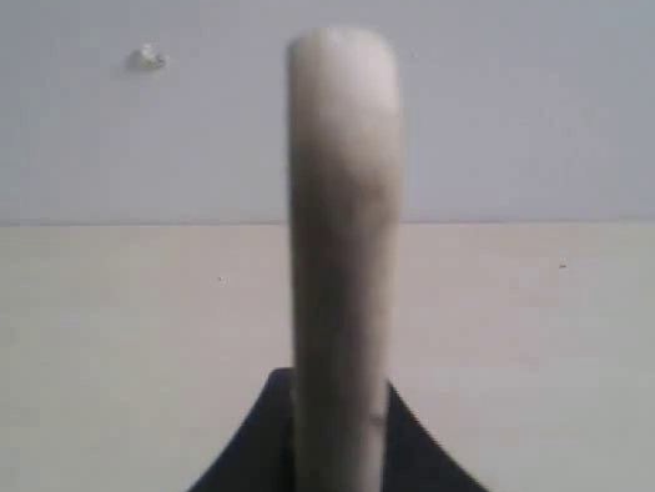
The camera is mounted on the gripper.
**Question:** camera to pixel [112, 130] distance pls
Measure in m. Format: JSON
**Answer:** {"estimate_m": 0.430}

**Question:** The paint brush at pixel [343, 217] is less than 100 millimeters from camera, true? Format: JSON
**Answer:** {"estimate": true}

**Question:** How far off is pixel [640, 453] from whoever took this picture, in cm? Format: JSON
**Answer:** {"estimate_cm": 27.8}

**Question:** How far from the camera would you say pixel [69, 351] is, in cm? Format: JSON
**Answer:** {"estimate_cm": 33.9}

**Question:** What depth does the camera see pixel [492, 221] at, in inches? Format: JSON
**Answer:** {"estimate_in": 18.4}

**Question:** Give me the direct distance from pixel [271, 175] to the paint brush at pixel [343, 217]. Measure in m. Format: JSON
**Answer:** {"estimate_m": 0.391}

